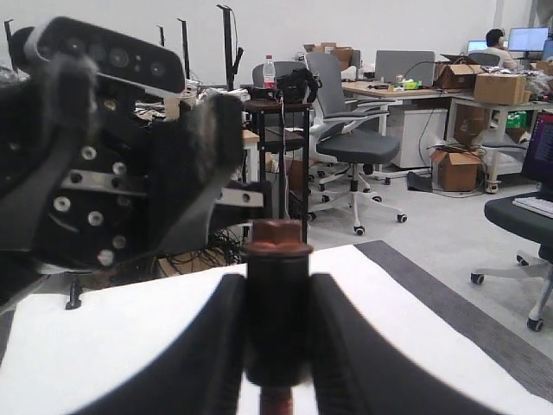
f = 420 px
Give the bolt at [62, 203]'s coordinates in the camera frame, in centimetres, with axes x forward, y right, z down.
(17.1, -8.5, 0.6)
